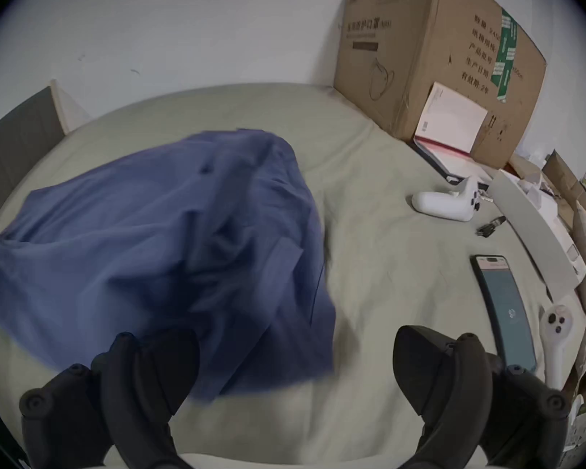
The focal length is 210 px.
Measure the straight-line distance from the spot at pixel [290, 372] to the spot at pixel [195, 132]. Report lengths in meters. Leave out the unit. 0.403
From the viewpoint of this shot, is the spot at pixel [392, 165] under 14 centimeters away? no
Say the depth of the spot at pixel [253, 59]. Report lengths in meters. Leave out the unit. 0.661
